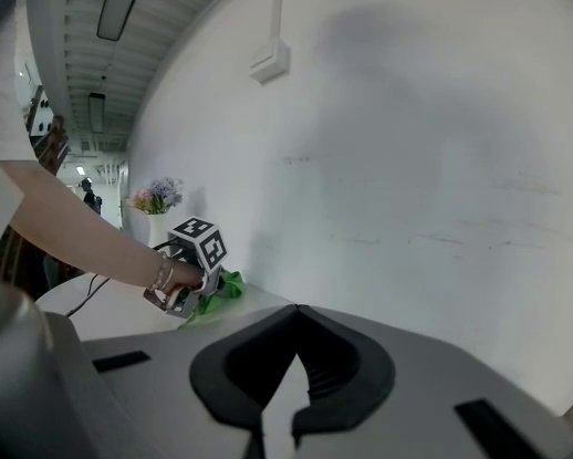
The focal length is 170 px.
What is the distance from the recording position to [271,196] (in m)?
0.368

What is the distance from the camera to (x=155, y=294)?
0.232 meters

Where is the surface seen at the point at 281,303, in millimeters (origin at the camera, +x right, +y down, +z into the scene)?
(-13, 170, 365)

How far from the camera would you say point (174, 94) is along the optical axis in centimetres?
72.4

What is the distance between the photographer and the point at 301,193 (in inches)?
12.68

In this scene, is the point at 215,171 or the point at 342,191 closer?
the point at 342,191

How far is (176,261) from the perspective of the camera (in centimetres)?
25.1

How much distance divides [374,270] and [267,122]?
0.387 meters

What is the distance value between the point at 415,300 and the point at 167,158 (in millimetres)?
1141

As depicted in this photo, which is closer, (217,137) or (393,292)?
(393,292)

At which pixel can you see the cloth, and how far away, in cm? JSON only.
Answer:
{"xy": [219, 287], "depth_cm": 31.8}

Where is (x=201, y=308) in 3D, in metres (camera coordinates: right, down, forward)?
(-0.176, 0.162, 0.310)

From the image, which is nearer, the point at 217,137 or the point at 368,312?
the point at 368,312

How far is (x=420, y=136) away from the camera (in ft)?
0.608

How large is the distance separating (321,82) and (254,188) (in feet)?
0.903

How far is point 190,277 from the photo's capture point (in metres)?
0.260

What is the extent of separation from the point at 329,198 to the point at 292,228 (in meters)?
0.100

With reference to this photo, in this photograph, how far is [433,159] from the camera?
18.2cm
